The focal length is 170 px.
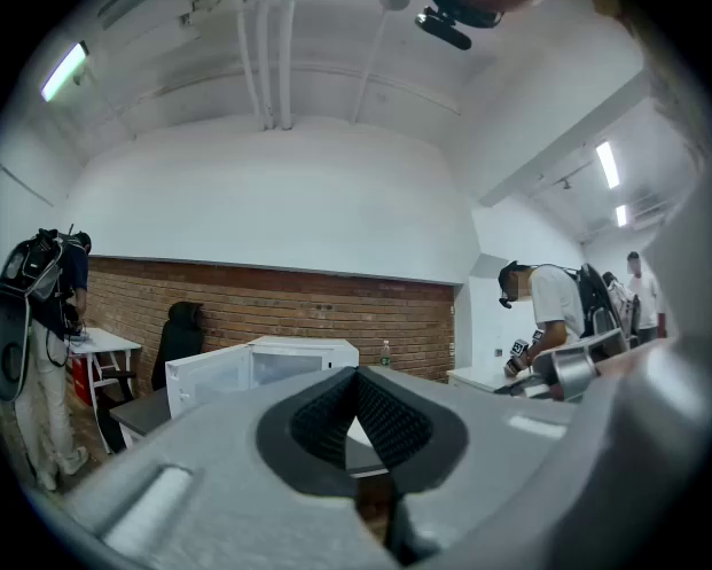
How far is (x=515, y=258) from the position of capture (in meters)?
1.261

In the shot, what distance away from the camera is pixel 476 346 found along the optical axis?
1158mm

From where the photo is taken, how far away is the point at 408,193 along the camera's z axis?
1366 millimetres

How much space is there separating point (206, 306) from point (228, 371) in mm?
851

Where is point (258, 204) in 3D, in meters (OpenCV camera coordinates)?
(-0.692, -0.571, 1.074)

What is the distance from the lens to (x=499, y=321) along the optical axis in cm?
123.6

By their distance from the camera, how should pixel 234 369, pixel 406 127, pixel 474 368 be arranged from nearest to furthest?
pixel 234 369 < pixel 474 368 < pixel 406 127

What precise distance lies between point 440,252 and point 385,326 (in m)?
0.741

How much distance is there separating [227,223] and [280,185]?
47.1cm

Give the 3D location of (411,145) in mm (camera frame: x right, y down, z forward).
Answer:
(599, -1540, 1548)

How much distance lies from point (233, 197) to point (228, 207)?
0.083 meters

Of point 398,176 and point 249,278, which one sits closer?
point 249,278

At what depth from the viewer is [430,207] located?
139.0 cm

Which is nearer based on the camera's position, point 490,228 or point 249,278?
point 249,278

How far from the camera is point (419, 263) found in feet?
4.092

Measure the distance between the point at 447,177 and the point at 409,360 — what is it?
186.4 centimetres

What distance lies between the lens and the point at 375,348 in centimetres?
119.7

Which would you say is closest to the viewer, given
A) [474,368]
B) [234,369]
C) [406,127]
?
[234,369]

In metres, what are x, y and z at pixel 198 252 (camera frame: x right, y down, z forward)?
(-1.059, -0.218, 0.926)

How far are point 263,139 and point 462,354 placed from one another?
2.581m

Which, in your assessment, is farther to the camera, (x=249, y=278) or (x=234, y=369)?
(x=249, y=278)

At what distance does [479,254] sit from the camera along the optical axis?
1171 millimetres

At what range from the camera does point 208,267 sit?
1.050 m
